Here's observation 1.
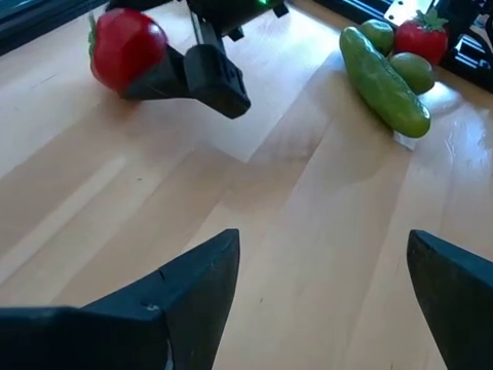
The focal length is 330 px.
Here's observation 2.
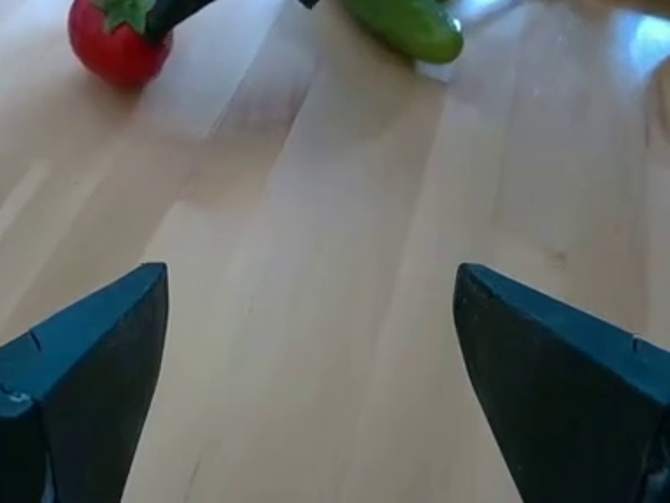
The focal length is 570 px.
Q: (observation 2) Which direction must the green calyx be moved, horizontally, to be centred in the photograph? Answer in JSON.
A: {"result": "right"}
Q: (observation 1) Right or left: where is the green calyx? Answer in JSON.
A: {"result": "right"}
